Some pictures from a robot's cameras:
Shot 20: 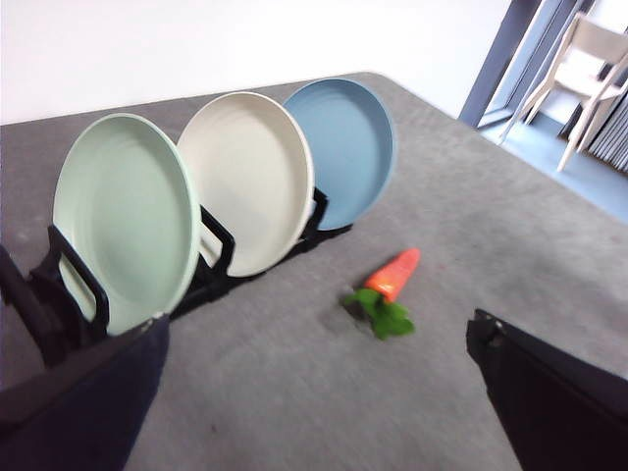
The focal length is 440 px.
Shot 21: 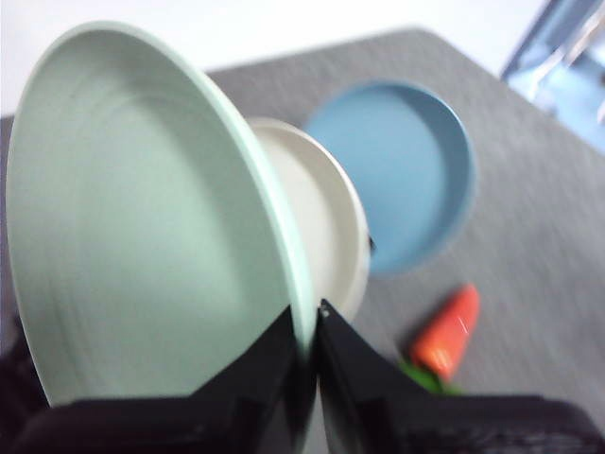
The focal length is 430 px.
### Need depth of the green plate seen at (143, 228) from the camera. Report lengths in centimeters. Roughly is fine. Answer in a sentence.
In camera coordinates, the green plate seen at (143, 228) has a depth of 19 centimeters.

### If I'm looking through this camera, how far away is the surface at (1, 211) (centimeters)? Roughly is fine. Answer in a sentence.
The camera is separated from the surface at (1, 211) by 43 centimeters.

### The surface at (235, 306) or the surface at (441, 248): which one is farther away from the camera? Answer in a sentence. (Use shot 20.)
Between the surface at (441, 248) and the surface at (235, 306), the one that lies farther from the camera is the surface at (441, 248).

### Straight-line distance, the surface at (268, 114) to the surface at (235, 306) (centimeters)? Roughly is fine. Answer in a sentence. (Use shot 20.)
The direct distance between the surface at (268, 114) and the surface at (235, 306) works out to 21 centimeters.

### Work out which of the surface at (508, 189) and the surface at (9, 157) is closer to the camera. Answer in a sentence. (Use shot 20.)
The surface at (508, 189) and the surface at (9, 157) differ in depth, and the closer of them is the surface at (9, 157).

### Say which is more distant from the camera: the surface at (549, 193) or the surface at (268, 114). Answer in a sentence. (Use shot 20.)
Of the pair the surface at (549, 193) and the surface at (268, 114), the one farther out is the surface at (549, 193).

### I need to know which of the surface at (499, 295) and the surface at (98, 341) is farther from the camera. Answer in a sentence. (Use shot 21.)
Between the surface at (499, 295) and the surface at (98, 341), the one lying at greater depth is the surface at (499, 295).

